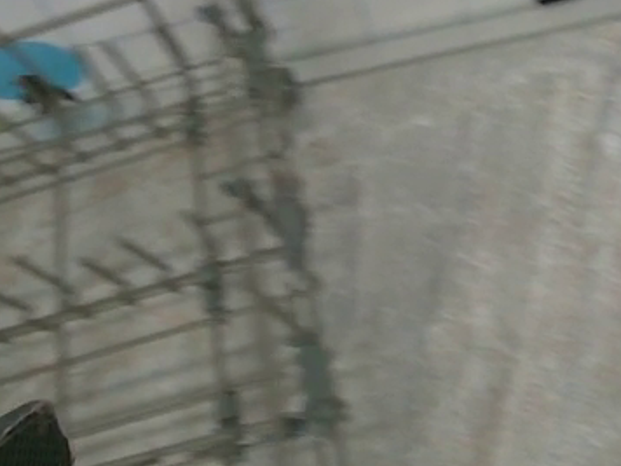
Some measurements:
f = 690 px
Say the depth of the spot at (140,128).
48.3cm.
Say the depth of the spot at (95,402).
41.0cm.
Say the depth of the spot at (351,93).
45.0cm.
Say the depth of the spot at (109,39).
47.2cm.
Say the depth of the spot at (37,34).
46.7cm.
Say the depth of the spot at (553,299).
35.8cm.
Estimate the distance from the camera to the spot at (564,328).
35.1cm.
